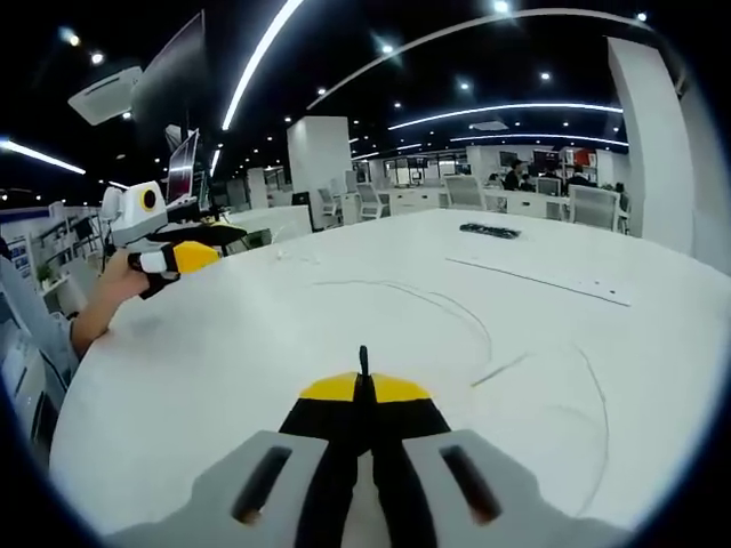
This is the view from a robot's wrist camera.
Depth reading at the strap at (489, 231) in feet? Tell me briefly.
Maybe 1.7 feet.

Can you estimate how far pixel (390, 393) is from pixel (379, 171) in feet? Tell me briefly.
Roughly 18.9 feet in a straight line.

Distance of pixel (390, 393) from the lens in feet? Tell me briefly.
Roughly 0.3 feet.

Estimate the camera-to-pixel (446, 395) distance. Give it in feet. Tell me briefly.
Somewhere near 0.4 feet.

